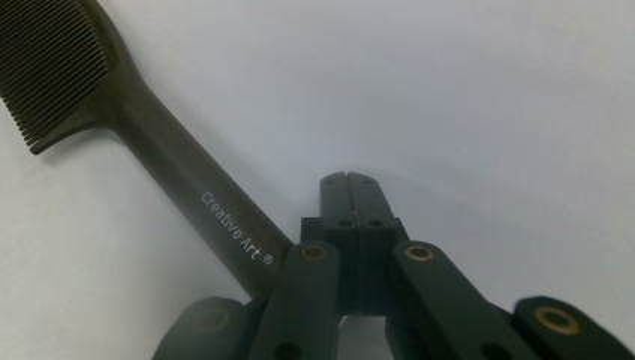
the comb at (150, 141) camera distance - 10 centimetres
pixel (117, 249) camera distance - 11 centimetres
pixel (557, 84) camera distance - 13 centimetres
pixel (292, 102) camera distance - 13 centimetres
